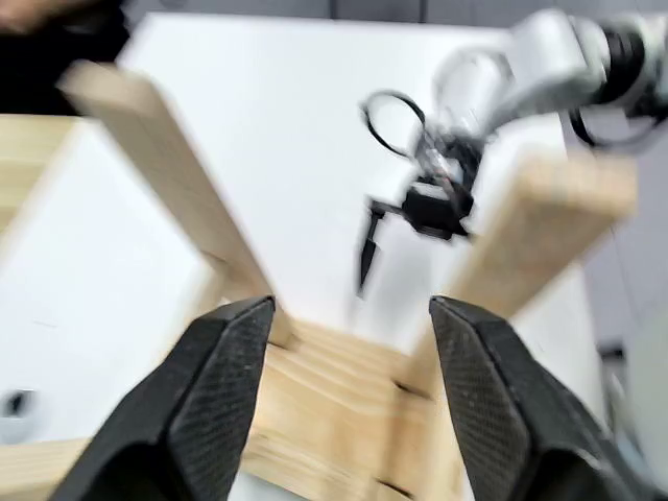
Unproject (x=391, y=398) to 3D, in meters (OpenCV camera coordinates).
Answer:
(0.044, 0.111, 0.284)

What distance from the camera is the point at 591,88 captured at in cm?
24.6

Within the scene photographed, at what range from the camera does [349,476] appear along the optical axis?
0.864 ft

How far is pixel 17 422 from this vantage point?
30.1 cm

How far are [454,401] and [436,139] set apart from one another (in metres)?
0.23

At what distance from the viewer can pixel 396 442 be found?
270 millimetres

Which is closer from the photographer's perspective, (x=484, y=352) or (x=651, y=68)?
(x=484, y=352)

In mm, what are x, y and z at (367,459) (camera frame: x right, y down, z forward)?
(21, 156, 267)

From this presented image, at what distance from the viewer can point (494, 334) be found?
2.70 inches

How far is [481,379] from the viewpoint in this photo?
2.56 inches

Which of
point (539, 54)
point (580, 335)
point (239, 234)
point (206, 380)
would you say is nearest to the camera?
point (206, 380)

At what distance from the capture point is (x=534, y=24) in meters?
0.24

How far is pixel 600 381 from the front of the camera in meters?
0.30

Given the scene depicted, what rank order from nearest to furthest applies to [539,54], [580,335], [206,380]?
[206,380], [539,54], [580,335]

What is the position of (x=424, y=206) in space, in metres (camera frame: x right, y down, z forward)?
(0.064, -0.054, 0.251)

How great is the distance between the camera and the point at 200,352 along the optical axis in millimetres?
63

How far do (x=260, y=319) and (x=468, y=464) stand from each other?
0.06 metres

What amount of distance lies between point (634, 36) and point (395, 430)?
37.3cm

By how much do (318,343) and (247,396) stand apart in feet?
0.73

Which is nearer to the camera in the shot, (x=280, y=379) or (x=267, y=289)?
(x=267, y=289)

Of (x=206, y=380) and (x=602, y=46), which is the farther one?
(x=602, y=46)

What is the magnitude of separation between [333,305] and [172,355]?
0.28 m

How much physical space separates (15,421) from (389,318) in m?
0.38
